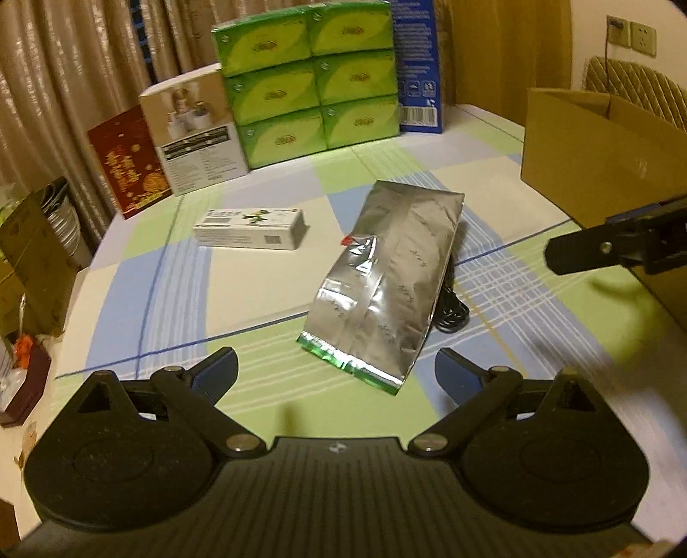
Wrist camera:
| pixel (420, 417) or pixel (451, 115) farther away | Pixel (451, 115) |
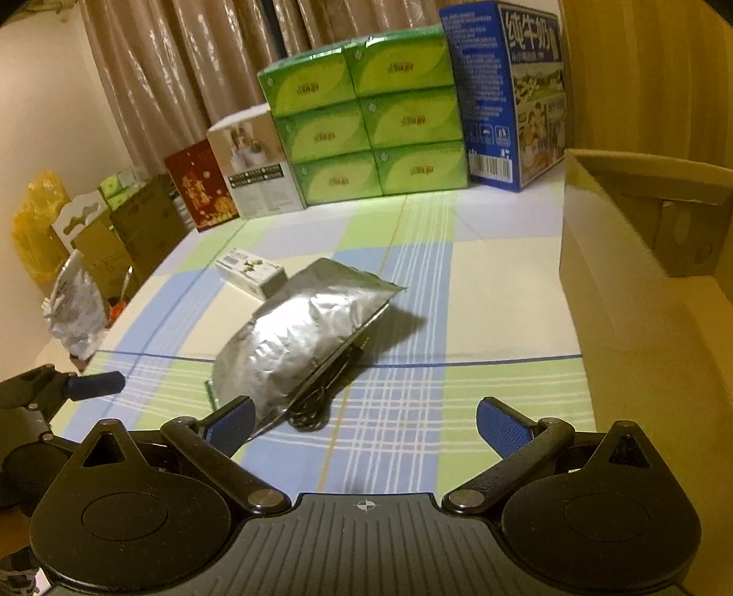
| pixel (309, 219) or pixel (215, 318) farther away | Pixel (309, 219) |
